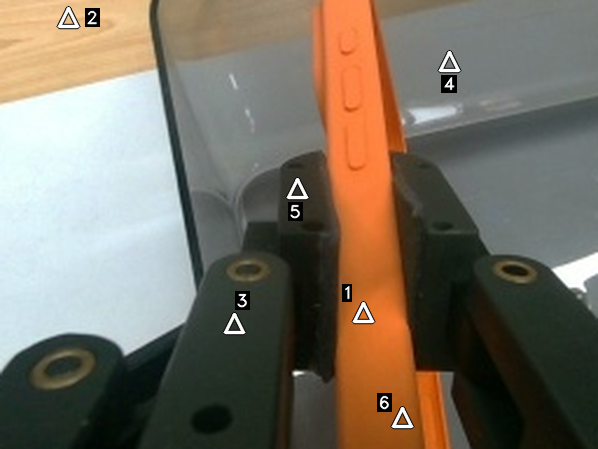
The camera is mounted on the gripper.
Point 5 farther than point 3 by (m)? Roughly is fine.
0.03 metres
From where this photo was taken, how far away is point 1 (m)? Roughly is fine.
0.09 metres
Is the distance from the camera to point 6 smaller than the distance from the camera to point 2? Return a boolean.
true
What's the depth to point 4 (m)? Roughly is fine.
0.23 metres
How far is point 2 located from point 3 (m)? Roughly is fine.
0.27 metres
